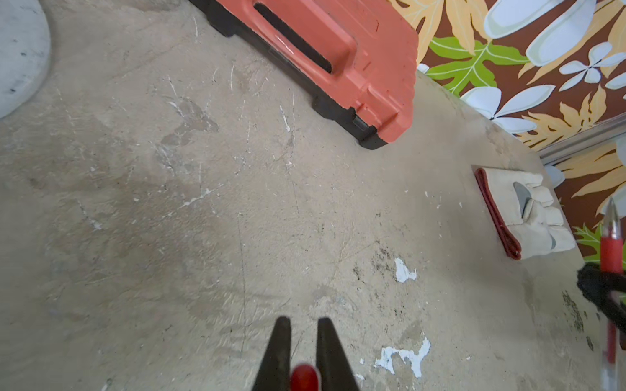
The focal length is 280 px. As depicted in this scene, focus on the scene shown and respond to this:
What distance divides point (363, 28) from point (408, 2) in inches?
7.70

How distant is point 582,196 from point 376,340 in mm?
731

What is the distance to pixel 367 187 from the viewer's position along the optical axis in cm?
28.6

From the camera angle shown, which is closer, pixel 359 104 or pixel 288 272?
pixel 288 272

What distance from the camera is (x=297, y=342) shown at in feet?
0.63

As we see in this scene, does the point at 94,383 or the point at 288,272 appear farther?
the point at 288,272

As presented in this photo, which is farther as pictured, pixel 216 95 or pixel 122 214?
pixel 216 95

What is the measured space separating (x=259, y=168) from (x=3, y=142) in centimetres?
14.3

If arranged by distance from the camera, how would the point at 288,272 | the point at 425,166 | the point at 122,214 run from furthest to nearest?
the point at 425,166 → the point at 288,272 → the point at 122,214

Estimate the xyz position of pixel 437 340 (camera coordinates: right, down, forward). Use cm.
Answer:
(11.3, 12.2, 26.9)

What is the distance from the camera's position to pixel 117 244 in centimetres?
15.2

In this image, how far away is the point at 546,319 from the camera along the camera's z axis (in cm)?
40.2

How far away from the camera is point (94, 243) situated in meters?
0.15

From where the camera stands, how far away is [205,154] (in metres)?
0.20

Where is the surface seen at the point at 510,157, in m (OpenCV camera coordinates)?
(0.384, -0.072, 0.561)

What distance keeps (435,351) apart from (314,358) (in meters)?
0.13

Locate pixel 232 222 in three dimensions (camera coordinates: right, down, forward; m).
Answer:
(-0.056, 0.017, 0.194)

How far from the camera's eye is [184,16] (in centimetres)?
22.8

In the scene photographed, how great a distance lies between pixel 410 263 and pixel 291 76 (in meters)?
0.21

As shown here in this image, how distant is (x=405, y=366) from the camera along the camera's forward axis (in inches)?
9.34

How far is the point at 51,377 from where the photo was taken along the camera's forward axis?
12.4 centimetres

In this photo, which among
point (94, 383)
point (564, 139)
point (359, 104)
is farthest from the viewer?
point (564, 139)

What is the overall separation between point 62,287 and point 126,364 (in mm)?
47
